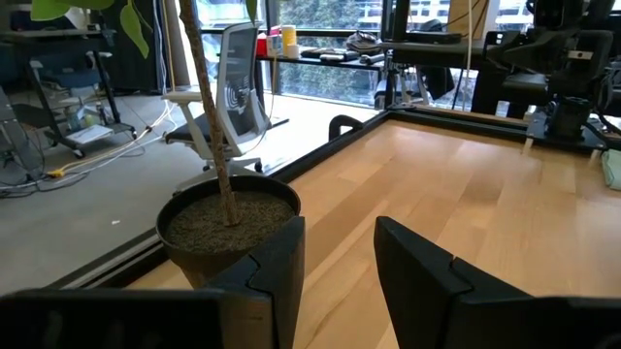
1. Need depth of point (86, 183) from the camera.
About 247.3 centimeters from the camera.
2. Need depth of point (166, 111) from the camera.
About 401.0 centimeters from the camera.
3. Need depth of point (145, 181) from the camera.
About 251.2 centimeters from the camera.
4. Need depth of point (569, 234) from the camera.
About 40.9 centimeters from the camera.
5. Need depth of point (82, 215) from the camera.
About 208.2 centimeters from the camera.
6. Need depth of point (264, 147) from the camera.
About 302.7 centimeters from the camera.
